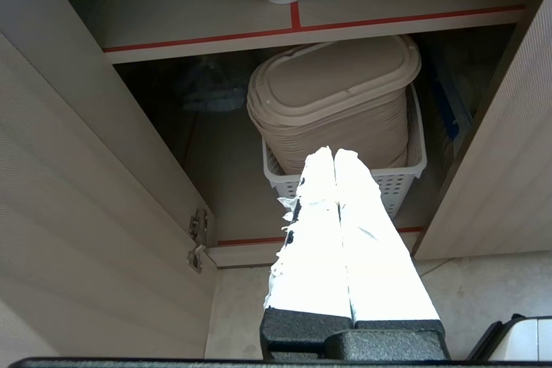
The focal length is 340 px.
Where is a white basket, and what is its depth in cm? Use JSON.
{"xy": [394, 179], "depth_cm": 55.2}
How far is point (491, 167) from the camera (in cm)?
40.8
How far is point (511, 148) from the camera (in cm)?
37.8
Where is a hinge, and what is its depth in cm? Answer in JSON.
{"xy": [200, 218], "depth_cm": 62.8}
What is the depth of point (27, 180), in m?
0.285
